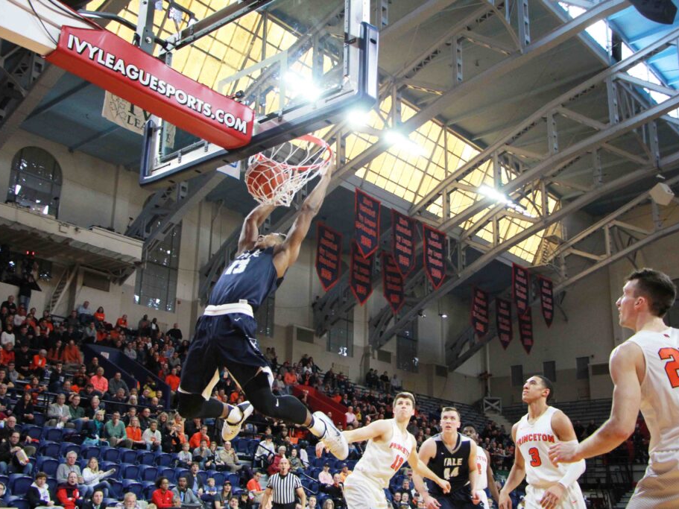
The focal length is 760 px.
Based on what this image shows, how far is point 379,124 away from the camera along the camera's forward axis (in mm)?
26224

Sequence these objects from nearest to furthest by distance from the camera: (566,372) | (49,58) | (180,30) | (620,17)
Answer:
(49,58)
(180,30)
(620,17)
(566,372)

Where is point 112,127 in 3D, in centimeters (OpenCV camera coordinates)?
(-654, -367, 2182)

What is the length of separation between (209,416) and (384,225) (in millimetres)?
23993

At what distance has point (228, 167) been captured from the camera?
1004cm

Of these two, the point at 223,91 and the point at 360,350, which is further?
the point at 360,350

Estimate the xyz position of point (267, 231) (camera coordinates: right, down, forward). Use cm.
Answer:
(-231, -75, 2448)

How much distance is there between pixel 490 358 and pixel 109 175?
2198cm

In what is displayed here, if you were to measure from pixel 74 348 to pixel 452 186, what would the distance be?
557 inches

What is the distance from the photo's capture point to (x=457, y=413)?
8856 millimetres

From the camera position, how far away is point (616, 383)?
12.7 ft

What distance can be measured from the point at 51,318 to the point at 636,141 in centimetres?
2180

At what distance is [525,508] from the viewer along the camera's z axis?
24.6 ft

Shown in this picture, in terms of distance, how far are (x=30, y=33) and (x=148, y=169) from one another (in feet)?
6.73

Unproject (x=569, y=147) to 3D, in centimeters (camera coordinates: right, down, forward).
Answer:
(742, -343, 2448)

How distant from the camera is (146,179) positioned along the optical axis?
811 centimetres

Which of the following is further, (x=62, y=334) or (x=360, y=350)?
(x=360, y=350)

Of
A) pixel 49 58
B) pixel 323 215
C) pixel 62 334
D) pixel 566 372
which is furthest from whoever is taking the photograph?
pixel 566 372

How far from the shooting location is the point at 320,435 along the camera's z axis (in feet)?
20.1

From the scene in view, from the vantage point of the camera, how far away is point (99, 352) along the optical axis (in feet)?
64.9

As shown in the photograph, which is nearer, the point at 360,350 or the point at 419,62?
the point at 419,62

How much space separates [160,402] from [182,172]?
12.1m

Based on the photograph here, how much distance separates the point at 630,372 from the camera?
12.6 ft
